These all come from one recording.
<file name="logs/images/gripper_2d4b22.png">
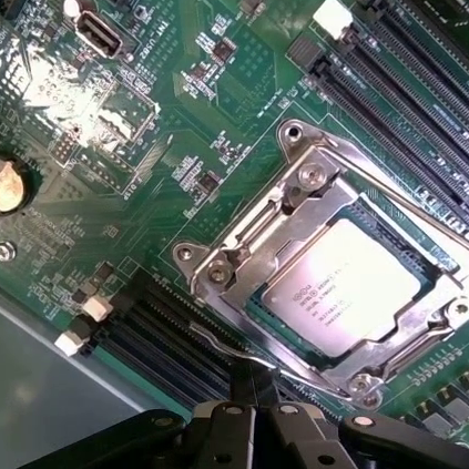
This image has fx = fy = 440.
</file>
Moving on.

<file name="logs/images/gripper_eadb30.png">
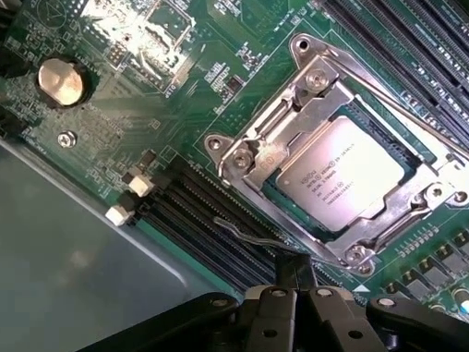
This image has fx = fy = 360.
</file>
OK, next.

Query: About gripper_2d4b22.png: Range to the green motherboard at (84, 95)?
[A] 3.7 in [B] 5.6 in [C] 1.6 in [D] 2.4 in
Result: B
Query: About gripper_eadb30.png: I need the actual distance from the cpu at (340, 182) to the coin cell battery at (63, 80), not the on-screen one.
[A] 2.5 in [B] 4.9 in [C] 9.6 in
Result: B
